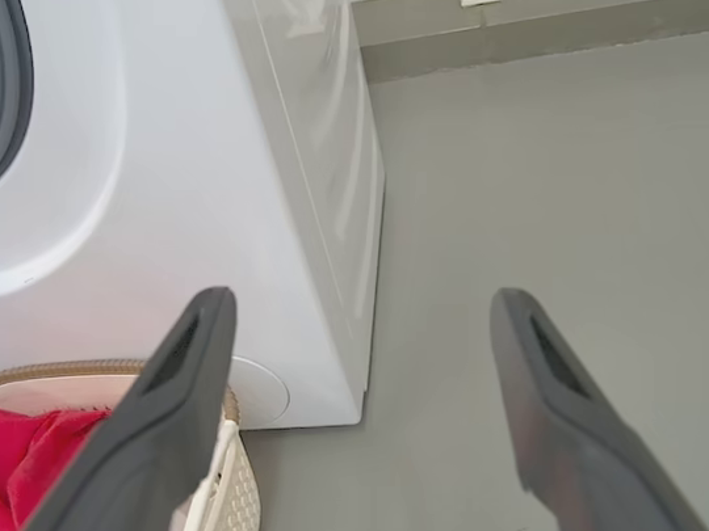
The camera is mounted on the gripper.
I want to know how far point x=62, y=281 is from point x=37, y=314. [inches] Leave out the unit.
2.0
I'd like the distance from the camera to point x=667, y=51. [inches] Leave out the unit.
42.1
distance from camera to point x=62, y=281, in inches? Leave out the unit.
19.4
